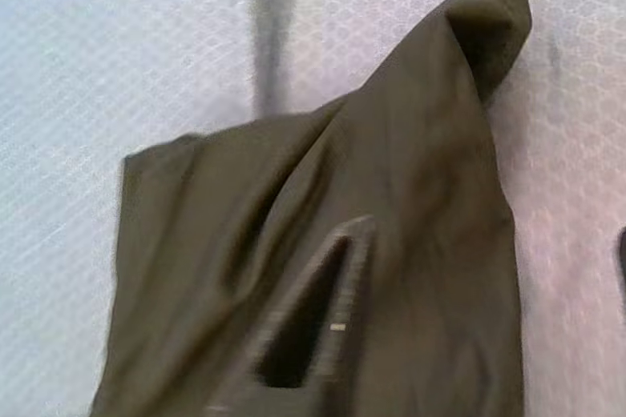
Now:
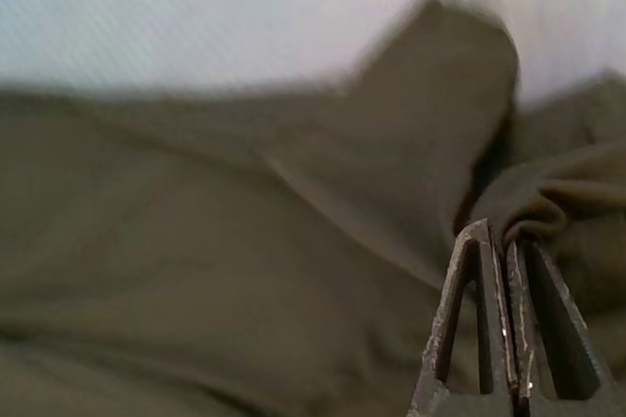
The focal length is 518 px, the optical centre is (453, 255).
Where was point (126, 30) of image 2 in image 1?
out of view
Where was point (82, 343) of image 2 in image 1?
out of view
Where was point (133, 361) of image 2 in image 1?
out of view
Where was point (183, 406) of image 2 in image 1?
out of view
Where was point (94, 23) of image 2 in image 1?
out of view
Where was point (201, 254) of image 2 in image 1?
out of view
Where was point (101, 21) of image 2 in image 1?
out of view
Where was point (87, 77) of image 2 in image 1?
out of view
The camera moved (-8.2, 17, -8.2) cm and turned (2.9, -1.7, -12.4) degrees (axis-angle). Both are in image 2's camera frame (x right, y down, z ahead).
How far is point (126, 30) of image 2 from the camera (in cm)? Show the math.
In image 1: out of view, so can't triangulate
Depth by eye ≈ 35.3 cm
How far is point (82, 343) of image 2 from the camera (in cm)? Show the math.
In image 1: out of view, so can't triangulate
Depth by eye ≈ 28.0 cm
